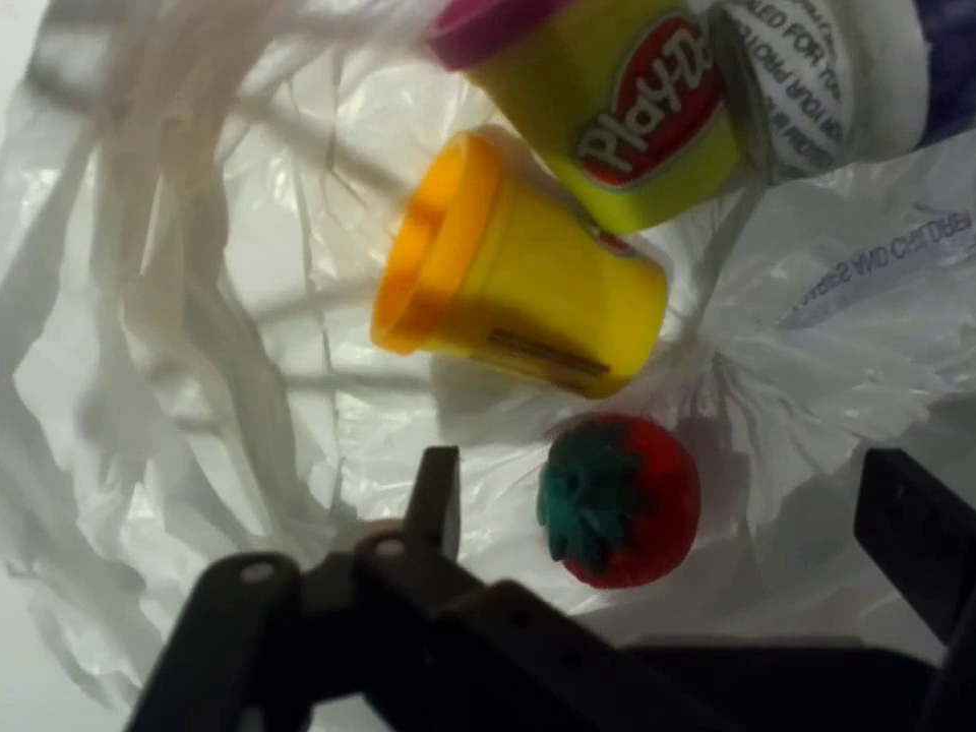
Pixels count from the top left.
Q: Distance from camera: which is greater, the white bottle or the red strawberry located at x=620, y=476?
(A) the white bottle (B) the red strawberry
A: (B) the red strawberry
Q: The red strawberry located at x=620, y=476 — how wide is it in reality?
(A) 0.042 m (B) 0.082 m
A: (A) 0.042 m
Q: From the camera, how far is the pink-lidded yellow cup located at x=593, y=69?
(A) 0.074 m (B) 0.134 m
A: (B) 0.134 m
Q: How far apart are the pink-lidded yellow cup located at x=593, y=69 and the white bottle located at x=864, y=77 in real space, point to point?
(A) 0.050 m (B) 0.011 m (C) 0.005 m (D) 0.024 m
A: (A) 0.050 m
